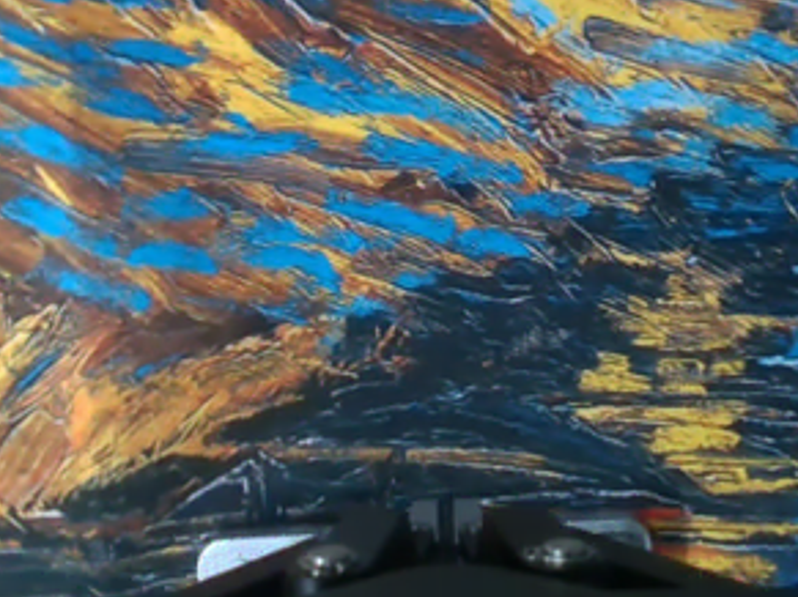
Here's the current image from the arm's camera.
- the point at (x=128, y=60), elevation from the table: 0.0 centimeters
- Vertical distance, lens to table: 33.6 centimeters
